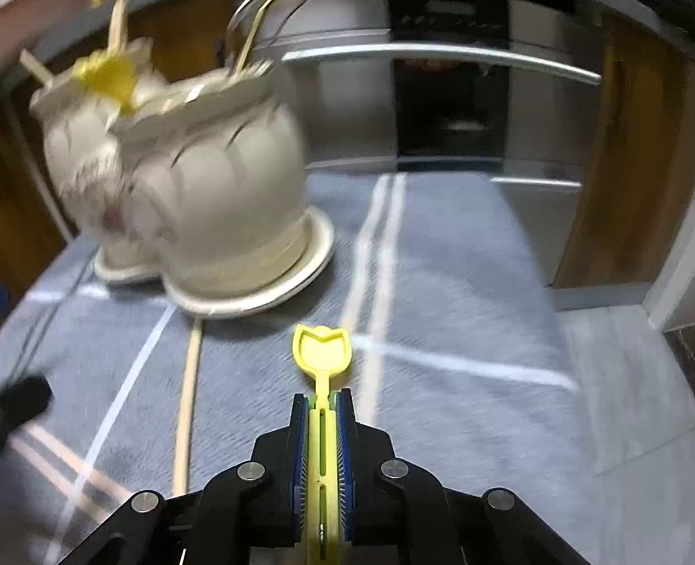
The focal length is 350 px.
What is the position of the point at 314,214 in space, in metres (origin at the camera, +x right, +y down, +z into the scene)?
(-0.019, -0.041, 0.205)

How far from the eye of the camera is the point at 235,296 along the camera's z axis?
163 millimetres

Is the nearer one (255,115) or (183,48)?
(255,115)

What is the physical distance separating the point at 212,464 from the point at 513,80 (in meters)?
0.603

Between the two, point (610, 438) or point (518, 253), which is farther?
point (610, 438)

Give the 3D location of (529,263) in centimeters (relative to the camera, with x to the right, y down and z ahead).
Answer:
(11.6, -1.4, 19.9)

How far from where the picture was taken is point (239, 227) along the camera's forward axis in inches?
5.41

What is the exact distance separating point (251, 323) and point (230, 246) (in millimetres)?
53

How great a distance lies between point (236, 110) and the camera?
0.384 feet

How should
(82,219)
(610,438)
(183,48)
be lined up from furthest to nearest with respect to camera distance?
(610,438)
(183,48)
(82,219)

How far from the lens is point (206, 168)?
0.118m

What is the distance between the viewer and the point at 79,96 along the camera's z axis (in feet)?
0.392

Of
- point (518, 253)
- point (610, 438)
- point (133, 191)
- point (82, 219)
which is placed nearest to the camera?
point (133, 191)

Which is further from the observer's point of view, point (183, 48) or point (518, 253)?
point (183, 48)

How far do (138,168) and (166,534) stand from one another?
0.128 meters

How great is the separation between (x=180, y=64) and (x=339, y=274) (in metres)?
0.448

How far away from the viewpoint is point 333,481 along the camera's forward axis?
0.314ft

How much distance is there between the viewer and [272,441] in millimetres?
89

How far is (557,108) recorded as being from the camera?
1.510ft

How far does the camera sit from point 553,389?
0.432 feet

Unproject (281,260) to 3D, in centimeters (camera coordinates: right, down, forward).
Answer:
(-3.2, -1.1, 16.6)

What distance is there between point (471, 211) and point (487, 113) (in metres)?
0.351

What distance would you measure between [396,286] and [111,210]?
16.2 cm
